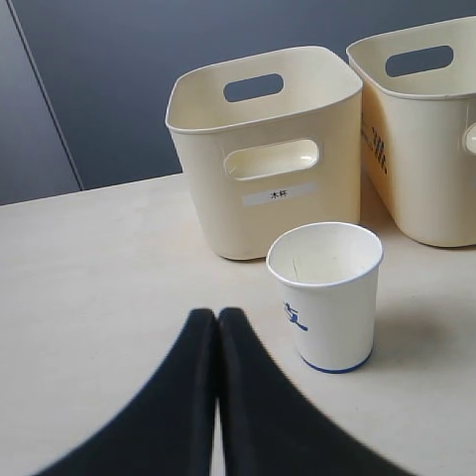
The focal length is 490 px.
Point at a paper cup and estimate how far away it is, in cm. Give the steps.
Pixel: (323, 265)
Edges: (311, 366), (328, 222)
Size in pixels = √((328 − 311)² + (366 − 222)²) = 145 px
Physical size ≈ 11.1 cm
Depth = focal length × physical size ÷ size in pixels = 490 × 11.1 ÷ 145 = 37.5 cm
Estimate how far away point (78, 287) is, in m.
0.534
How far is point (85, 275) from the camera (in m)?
0.552
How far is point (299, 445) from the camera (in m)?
0.064
